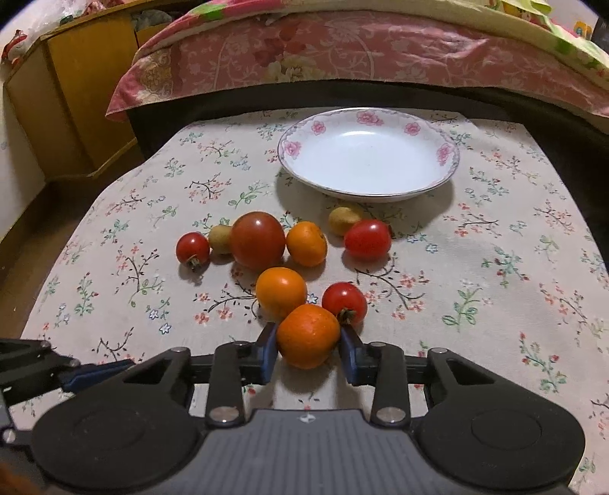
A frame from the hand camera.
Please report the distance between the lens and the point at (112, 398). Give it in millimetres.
52

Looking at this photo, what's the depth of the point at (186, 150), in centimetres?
35

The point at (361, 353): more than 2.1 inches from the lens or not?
Yes

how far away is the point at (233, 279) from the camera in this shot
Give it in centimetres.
21

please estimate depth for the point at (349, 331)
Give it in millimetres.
126

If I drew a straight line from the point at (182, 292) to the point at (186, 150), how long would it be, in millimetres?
245

